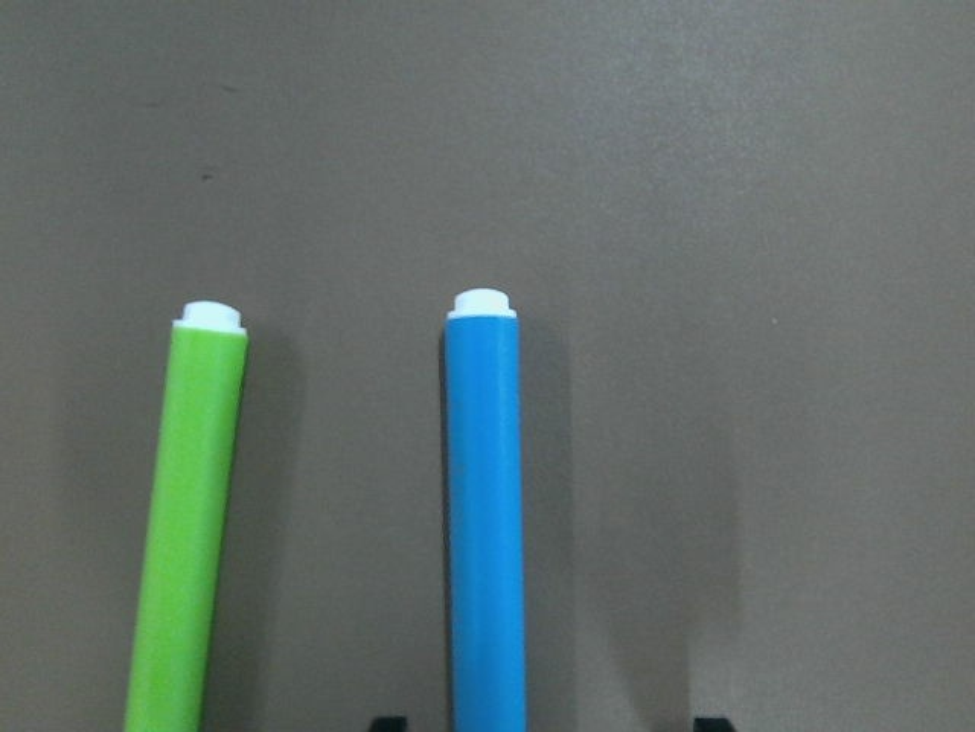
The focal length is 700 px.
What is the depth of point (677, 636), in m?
0.159
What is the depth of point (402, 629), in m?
0.160
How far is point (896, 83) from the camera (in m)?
0.164
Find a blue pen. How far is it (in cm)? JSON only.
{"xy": [485, 519], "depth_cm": 14.9}
